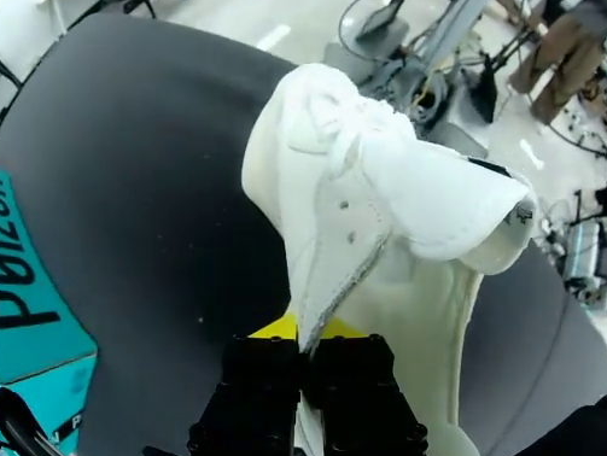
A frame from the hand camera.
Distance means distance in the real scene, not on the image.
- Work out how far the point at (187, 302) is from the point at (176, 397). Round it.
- Around 4 inches, point to point.
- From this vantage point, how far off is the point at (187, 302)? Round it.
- 8 inches or so.
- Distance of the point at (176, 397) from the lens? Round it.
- Its depth is about 8 inches.
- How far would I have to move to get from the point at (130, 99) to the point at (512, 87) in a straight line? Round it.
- Somewhere around 92 inches.
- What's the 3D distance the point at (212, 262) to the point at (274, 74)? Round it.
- They're about 9 inches apart.
